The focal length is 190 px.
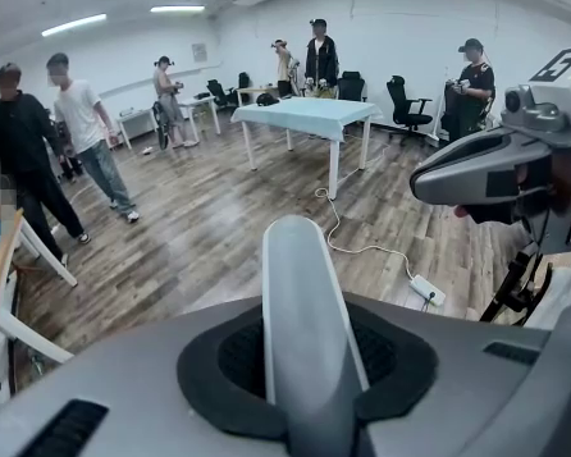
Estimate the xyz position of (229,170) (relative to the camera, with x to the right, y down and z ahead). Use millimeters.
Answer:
(-708, -708, 2317)

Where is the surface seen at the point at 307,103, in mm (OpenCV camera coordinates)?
(211, -1257, 1678)

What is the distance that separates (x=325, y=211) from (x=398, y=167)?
1.276 meters

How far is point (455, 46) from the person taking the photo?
4.821 ft

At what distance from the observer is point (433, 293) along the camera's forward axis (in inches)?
37.53

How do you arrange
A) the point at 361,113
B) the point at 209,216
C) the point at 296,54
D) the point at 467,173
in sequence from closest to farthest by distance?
the point at 467,173 < the point at 361,113 < the point at 209,216 < the point at 296,54

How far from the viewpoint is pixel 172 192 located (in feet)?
6.807

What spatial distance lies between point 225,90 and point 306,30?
10.657ft

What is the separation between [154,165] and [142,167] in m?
0.257

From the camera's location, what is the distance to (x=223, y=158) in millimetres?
2636

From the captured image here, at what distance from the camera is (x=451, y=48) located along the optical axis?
1522 mm

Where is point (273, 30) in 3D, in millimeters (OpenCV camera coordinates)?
(-390, -4512, 3073)

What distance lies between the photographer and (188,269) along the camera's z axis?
4.304ft

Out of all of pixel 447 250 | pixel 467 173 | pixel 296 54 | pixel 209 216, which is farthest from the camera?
pixel 296 54

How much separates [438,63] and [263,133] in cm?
328.3

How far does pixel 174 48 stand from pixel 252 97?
274.6 cm

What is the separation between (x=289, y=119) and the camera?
4.661ft

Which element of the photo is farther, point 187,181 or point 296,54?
point 296,54

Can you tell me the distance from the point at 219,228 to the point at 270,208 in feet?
1.563

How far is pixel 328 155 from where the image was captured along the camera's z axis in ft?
7.905

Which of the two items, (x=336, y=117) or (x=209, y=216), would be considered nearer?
(x=336, y=117)

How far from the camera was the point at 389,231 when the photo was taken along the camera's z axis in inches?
54.71

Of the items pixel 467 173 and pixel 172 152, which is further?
pixel 172 152
